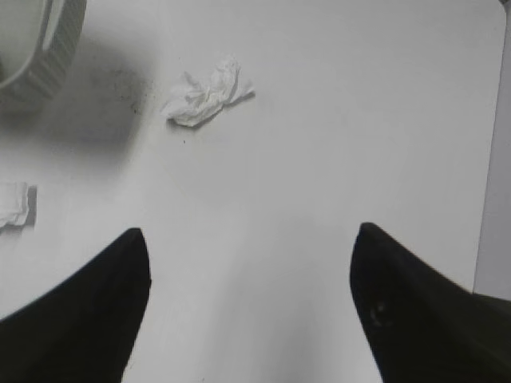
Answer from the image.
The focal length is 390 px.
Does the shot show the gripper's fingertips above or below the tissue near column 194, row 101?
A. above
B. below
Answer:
B
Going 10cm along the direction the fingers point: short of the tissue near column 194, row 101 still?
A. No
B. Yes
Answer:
B
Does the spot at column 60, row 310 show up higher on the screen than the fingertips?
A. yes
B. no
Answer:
B
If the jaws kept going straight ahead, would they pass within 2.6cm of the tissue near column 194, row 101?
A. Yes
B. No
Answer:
B
